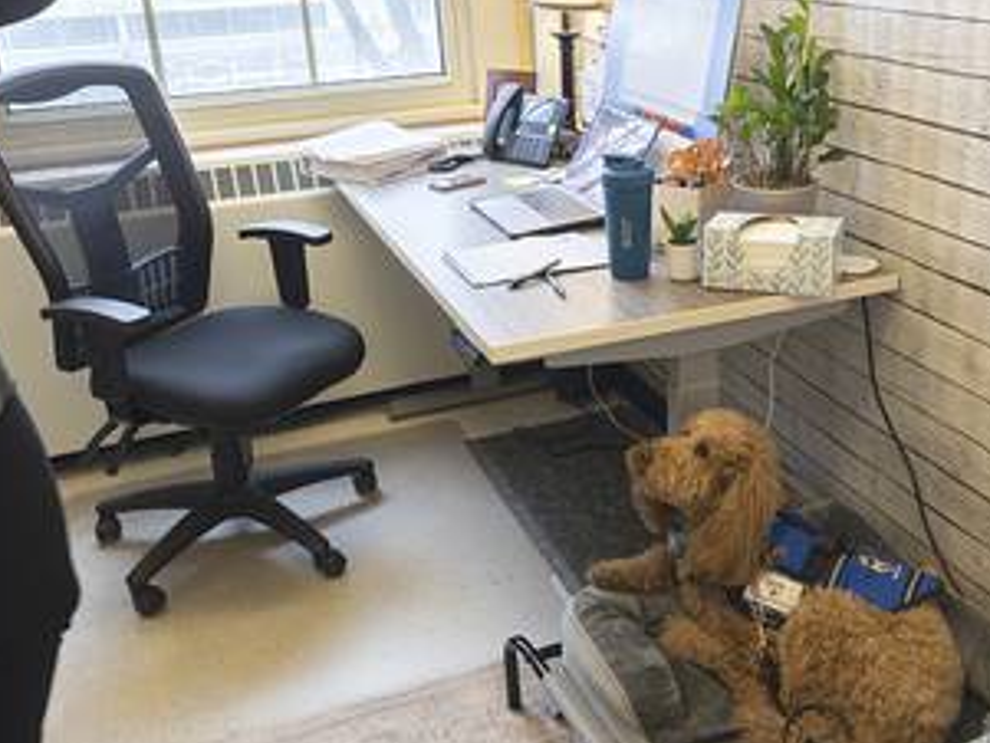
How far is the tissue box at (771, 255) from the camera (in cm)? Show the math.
Opposite edges: (700, 252), (842, 257)
True size across the line of sight ≈ 24.0 cm
Apparent size = √((842 − 700)² + (257 − 252)²) = 142 px
Focal length ≈ 1130 px
Depth = focal length × true size ÷ apparent size = 1130 × 24.0 ÷ 142 = 191.0 cm
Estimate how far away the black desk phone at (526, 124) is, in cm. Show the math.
Opposite edges: (484, 128), (571, 128)
True size across the line of sight ≈ 23.1 cm
Apparent size = 571 − 484 = 87 px
Depth = focal length × true size ÷ apparent size = 1130 × 23.1 ÷ 87 = 300.0 cm
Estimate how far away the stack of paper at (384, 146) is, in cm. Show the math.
Opposite edges: (310, 169), (439, 136)
True size across the line of sight ≈ 34.2 cm
Apparent size = √((439 − 310)² + (169 − 136)²) = 133 px
Depth = focal length × true size ÷ apparent size = 1130 × 34.2 ÷ 133 = 290.6 cm
